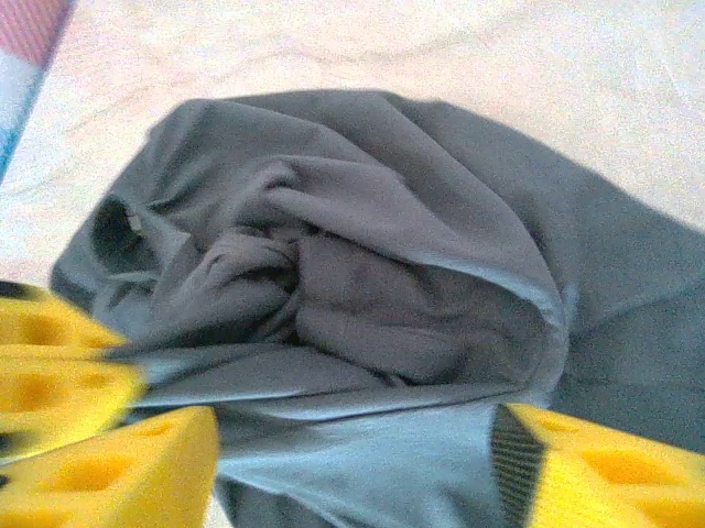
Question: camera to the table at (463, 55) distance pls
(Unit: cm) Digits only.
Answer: 24.9

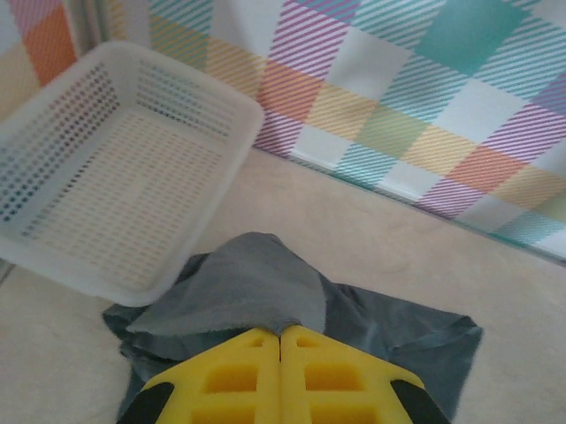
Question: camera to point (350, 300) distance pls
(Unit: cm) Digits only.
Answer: 50.6

